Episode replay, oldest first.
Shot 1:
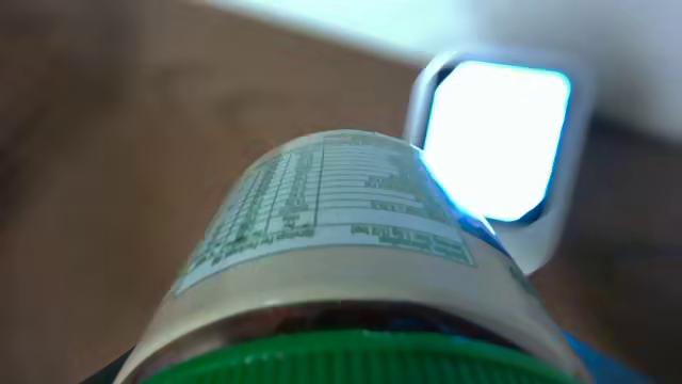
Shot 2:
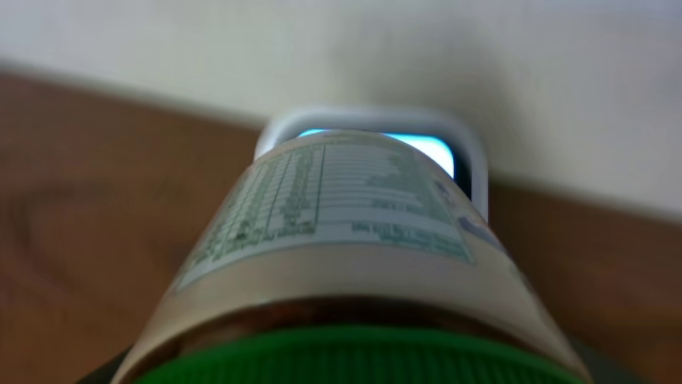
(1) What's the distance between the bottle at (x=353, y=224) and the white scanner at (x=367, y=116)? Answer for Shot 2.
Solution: 83 mm
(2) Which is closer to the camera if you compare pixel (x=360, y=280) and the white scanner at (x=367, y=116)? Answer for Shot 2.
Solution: Pixel (x=360, y=280)
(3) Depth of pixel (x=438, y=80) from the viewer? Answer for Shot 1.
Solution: 193 mm
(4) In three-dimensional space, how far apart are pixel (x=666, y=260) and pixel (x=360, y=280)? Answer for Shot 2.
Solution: 242 mm
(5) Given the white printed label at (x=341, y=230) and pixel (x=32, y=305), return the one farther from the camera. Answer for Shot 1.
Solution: Pixel (x=32, y=305)
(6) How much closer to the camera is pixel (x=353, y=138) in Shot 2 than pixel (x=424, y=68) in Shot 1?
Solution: 207 mm
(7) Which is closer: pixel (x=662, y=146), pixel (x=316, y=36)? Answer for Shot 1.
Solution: Pixel (x=662, y=146)
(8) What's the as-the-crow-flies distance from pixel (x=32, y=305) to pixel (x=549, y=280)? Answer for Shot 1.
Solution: 400 mm
